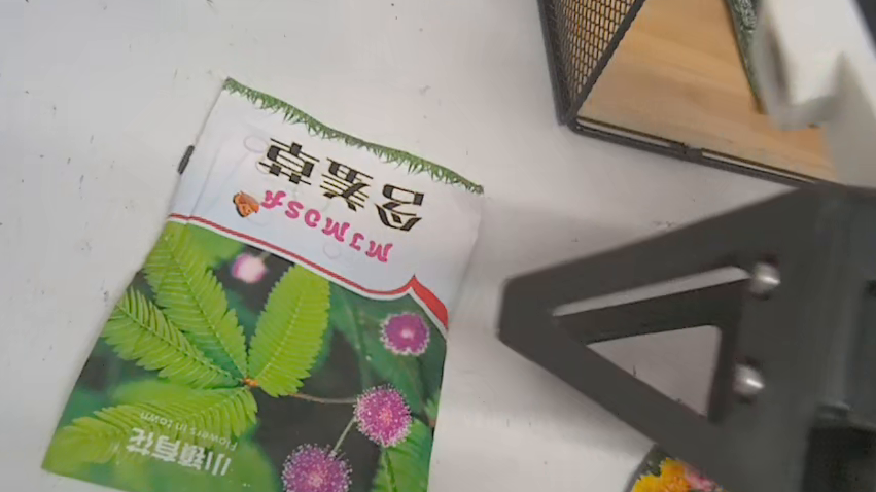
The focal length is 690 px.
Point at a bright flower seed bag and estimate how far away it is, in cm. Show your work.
Pixel: (252, 405)
Edge pixels: (138, 275), (444, 357)
Size in pixels = √((444 − 138)² + (357 − 275)²) = 317 px
Actual size ≈ 10.3 cm
Depth = focal length × actual size ÷ size in pixels = 690 × 10.3 ÷ 317 = 22.4 cm
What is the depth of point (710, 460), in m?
0.156
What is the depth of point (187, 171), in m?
0.241
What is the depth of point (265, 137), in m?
0.260
